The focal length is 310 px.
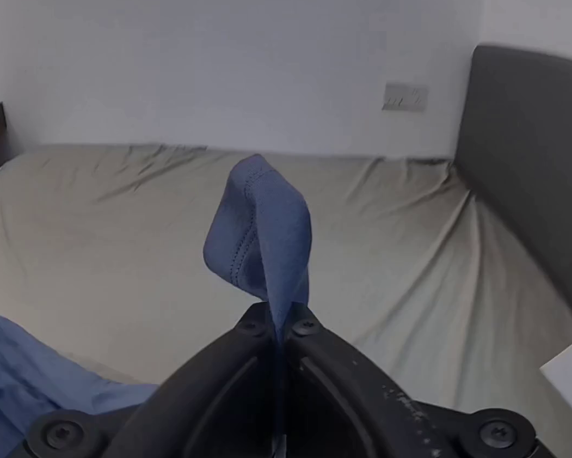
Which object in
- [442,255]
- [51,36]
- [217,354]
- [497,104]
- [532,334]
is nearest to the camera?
[217,354]

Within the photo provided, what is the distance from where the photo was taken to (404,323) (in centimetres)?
54.0

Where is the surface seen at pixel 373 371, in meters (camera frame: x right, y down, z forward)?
(0.022, 0.038, 0.075)

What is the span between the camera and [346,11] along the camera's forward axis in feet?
2.856

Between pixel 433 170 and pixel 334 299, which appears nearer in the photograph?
pixel 334 299

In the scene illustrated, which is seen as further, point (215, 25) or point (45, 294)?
point (215, 25)

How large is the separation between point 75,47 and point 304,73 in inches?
39.33

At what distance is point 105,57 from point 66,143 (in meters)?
0.501

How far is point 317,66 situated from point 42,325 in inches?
43.71

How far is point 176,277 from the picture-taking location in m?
0.622

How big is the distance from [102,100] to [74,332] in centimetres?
104.6

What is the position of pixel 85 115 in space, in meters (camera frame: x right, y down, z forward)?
(-0.910, -0.475, 1.134)

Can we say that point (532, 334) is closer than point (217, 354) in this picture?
No

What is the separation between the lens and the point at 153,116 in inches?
44.52

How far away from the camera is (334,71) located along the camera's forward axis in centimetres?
100.1

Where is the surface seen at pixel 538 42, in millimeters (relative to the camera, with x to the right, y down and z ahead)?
(747, -493, 579)

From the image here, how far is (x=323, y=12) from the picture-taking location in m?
0.880

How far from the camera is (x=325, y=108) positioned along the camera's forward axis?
108.2 cm

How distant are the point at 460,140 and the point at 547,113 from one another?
0.501 metres

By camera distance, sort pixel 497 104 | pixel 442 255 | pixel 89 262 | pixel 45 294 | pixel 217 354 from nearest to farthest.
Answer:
1. pixel 217 354
2. pixel 45 294
3. pixel 89 262
4. pixel 442 255
5. pixel 497 104

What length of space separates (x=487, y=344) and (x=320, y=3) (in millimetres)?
1094

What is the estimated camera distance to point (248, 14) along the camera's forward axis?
89.6cm

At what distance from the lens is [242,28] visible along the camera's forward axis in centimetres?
92.4
